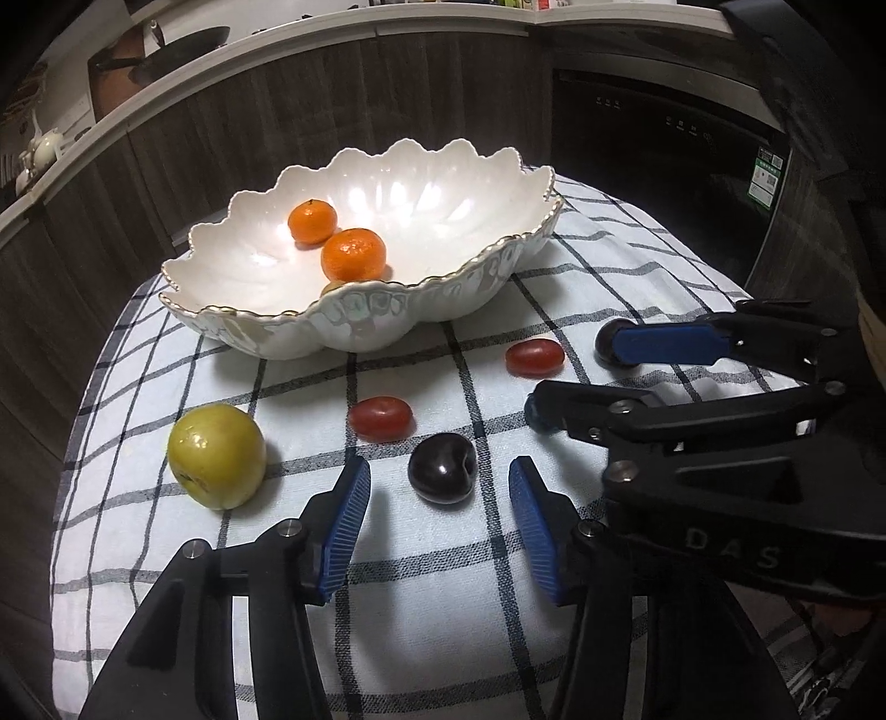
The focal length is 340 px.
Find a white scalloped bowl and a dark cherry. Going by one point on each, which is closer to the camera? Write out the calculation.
White scalloped bowl: pixel (266, 277), depth ≈ 24.7 cm
Dark cherry: pixel (442, 468), depth ≈ 12.0 cm
Depths: 12.0 < 24.7
Closer: dark cherry
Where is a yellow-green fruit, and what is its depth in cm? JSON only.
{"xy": [216, 456], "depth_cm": 11.1}
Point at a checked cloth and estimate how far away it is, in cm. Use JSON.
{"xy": [443, 582], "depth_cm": 11.0}
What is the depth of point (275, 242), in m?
0.270
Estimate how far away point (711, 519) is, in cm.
4.0
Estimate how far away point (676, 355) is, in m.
0.115
